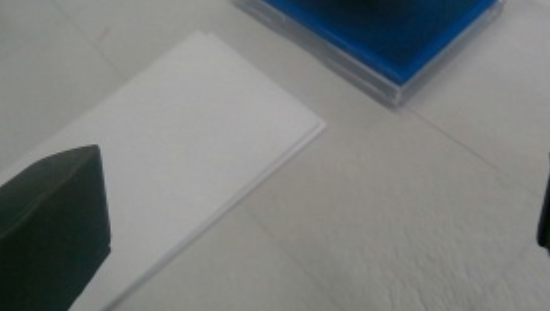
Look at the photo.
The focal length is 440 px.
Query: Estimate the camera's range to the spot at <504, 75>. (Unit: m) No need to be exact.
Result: Somewhere near 0.22 meters.
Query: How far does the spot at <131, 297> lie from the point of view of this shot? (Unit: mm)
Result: Estimated at 190 millimeters.
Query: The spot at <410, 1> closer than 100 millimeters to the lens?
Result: No
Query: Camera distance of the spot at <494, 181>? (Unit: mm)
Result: I'd estimate 188 millimeters.
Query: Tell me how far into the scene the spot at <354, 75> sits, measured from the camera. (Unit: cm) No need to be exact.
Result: Maybe 23 centimeters.
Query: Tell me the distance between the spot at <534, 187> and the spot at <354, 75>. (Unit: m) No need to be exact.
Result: That's roughly 0.10 meters.
